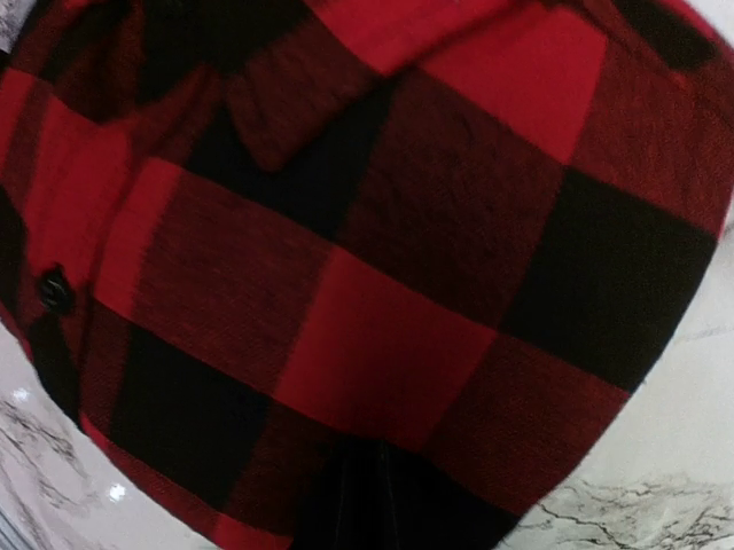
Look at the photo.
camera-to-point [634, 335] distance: 3.3in
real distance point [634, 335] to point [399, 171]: 2.9in
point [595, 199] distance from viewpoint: 3.1in
